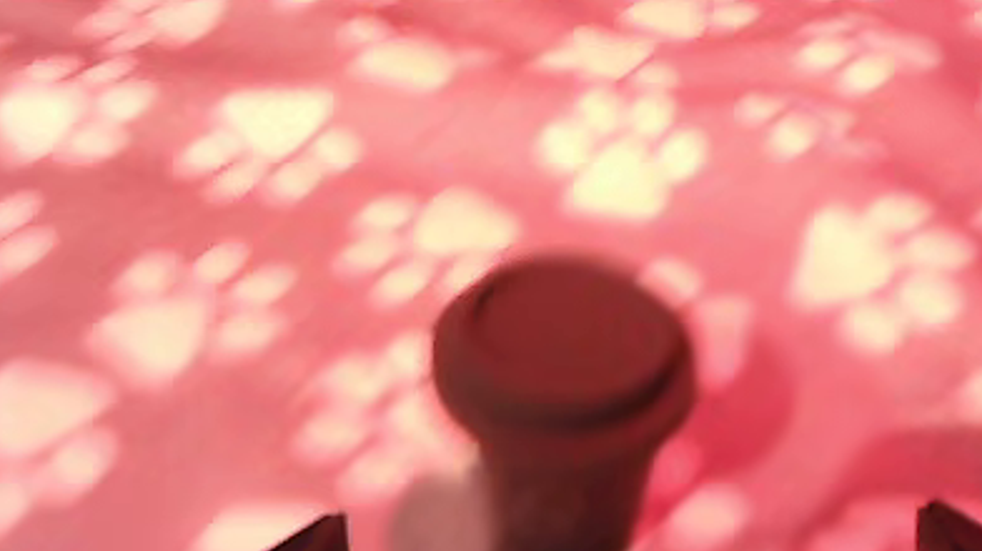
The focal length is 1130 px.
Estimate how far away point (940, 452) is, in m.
0.18
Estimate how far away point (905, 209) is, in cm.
21.3
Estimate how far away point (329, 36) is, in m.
0.26
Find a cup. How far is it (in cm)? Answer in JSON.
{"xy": [564, 364], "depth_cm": 14.2}
